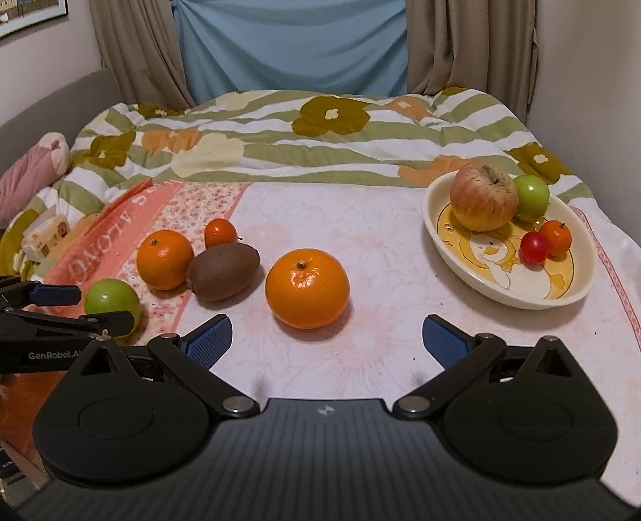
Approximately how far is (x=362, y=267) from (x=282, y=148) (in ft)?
2.047

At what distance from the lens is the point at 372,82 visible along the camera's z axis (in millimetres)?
1331

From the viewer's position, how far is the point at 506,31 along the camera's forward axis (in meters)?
0.879

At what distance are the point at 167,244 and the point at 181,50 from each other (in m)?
1.544

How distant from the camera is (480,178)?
0.798 ft

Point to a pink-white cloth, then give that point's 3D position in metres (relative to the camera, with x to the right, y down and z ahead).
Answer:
(381, 241), at (0.055, -0.007, 0.287)

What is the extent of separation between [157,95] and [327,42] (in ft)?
2.987

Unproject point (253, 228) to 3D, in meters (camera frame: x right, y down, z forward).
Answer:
(-0.076, -0.021, 0.314)

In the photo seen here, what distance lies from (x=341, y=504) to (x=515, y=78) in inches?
62.63

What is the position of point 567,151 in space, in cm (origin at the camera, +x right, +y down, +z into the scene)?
(99.6, -39.8, 87.8)

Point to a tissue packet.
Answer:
(46, 237)

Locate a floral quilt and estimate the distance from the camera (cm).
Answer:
(281, 132), 89.2 cm

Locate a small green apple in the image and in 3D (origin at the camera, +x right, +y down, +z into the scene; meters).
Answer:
(531, 196), at (0.220, -0.054, 0.260)

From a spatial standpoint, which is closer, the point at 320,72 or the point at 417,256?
the point at 417,256

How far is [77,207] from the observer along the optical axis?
26.33 inches

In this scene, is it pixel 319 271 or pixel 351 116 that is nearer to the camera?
pixel 319 271

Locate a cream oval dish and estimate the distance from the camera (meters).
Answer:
[521, 295], 0.187 meters

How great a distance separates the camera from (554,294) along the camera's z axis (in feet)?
0.702

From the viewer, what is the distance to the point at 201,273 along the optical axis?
22.6 centimetres

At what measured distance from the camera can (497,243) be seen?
268mm

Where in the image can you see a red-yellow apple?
[484, 196]

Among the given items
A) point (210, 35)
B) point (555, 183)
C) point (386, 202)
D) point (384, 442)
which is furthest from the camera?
point (210, 35)

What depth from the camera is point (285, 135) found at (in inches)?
34.67
